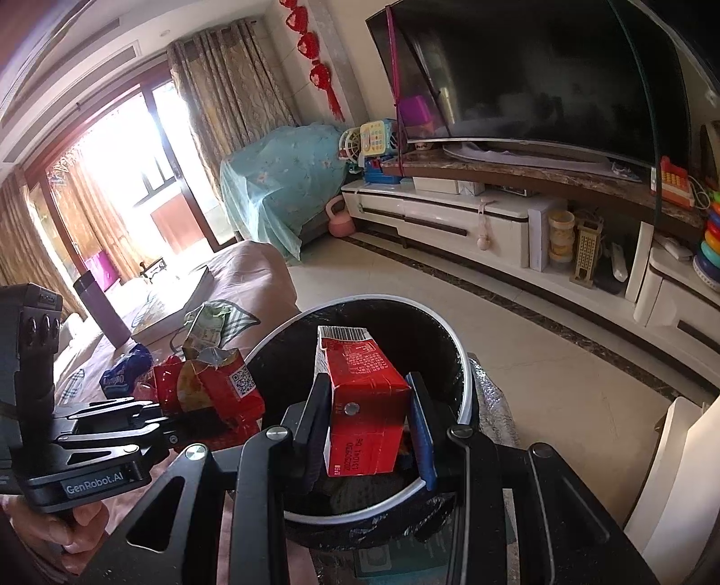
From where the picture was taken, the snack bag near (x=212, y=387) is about 0.135m away.
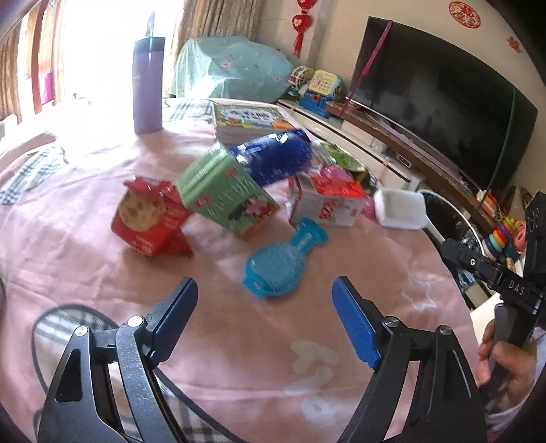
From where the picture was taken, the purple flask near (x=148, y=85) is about 0.278m away.
